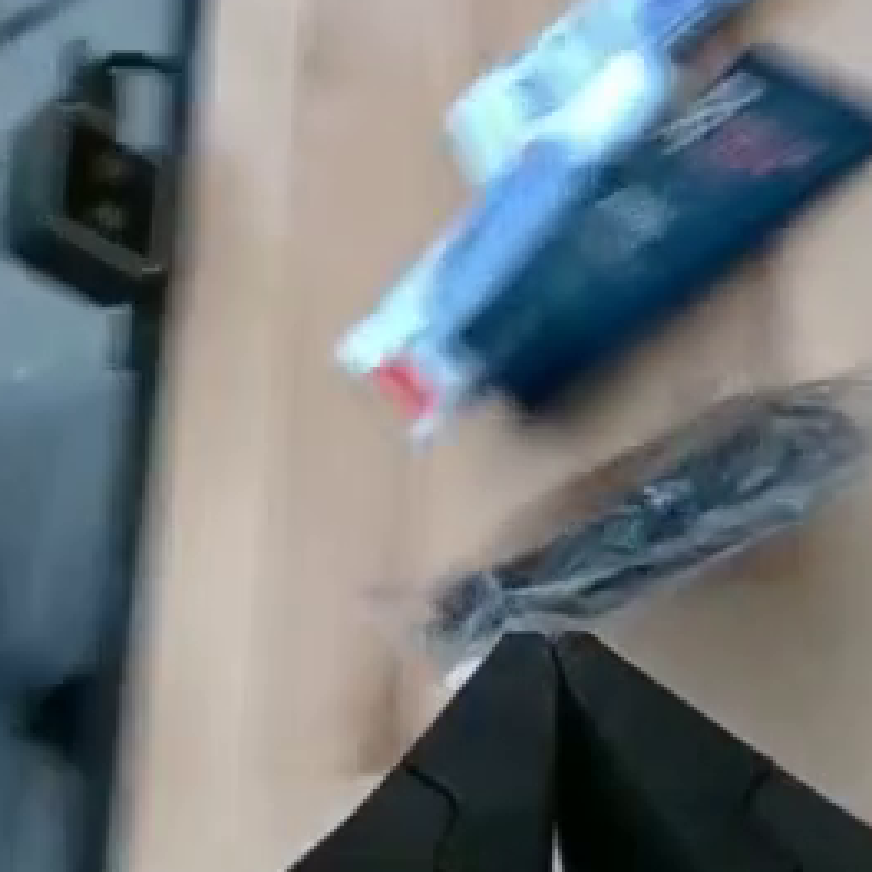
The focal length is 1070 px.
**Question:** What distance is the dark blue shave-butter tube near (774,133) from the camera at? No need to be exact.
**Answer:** around 23 cm

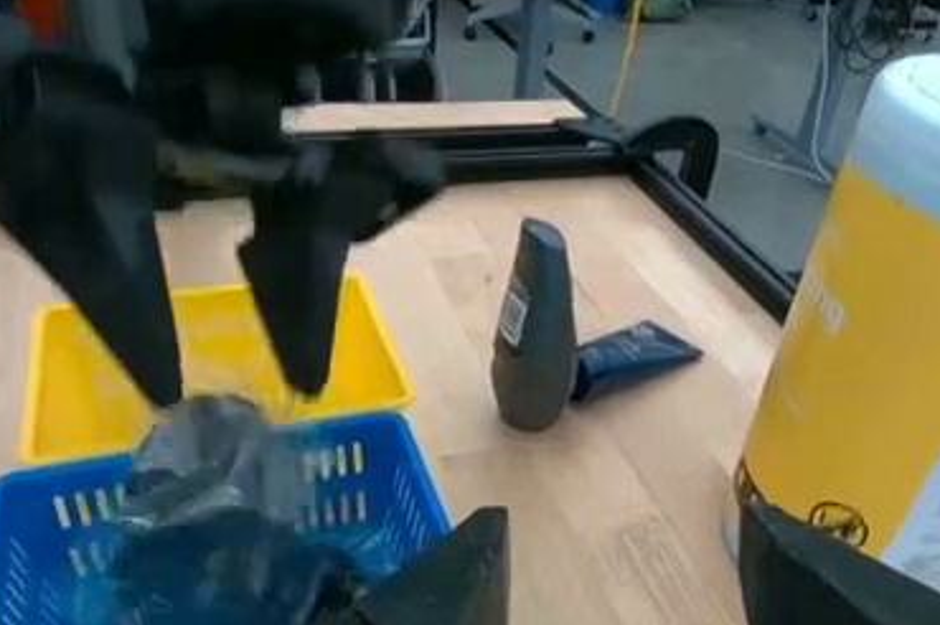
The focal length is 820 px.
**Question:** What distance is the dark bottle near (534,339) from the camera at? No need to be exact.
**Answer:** around 39 cm

